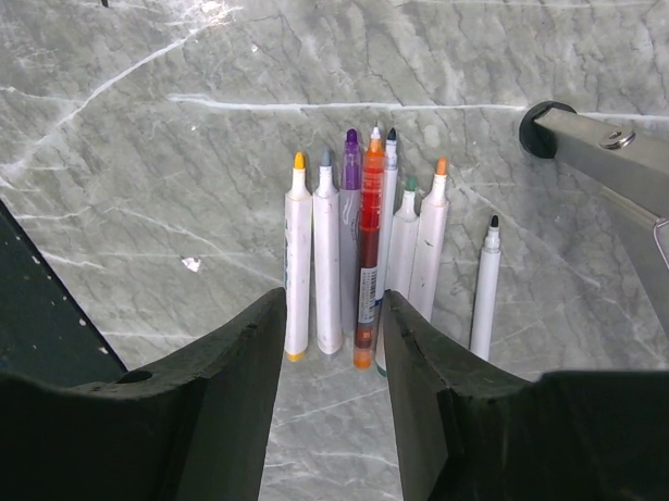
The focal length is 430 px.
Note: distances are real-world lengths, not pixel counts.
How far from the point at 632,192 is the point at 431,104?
8.7 centimetres

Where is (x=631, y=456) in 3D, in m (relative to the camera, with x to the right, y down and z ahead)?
(0.021, 0.015, 0.030)

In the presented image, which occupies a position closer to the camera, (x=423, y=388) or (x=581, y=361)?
(x=423, y=388)

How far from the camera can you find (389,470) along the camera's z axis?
282 millimetres

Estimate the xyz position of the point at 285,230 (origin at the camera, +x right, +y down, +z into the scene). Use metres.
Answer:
(-0.023, -0.009, 0.204)

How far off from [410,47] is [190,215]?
0.414 feet

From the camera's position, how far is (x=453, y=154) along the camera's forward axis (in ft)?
0.620

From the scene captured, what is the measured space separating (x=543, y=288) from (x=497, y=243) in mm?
41

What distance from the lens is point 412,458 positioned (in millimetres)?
81

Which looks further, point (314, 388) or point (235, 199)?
point (314, 388)

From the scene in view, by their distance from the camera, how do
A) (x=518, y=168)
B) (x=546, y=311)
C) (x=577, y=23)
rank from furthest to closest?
1. (x=546, y=311)
2. (x=518, y=168)
3. (x=577, y=23)

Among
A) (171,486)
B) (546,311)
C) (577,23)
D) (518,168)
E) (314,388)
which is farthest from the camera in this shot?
(314,388)

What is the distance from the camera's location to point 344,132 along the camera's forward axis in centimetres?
18.8

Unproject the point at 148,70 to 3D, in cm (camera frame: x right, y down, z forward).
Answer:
(-7.9, -7.6, 18.1)

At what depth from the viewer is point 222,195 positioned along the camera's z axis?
8.03 inches

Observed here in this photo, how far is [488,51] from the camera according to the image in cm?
17.0

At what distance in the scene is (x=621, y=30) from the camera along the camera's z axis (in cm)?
16.4

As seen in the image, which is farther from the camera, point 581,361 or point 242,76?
point 581,361

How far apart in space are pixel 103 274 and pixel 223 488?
17.9 cm

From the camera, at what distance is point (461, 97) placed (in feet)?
0.585

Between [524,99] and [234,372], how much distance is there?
161 millimetres

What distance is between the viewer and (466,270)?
0.214 meters

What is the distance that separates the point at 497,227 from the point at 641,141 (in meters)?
0.085
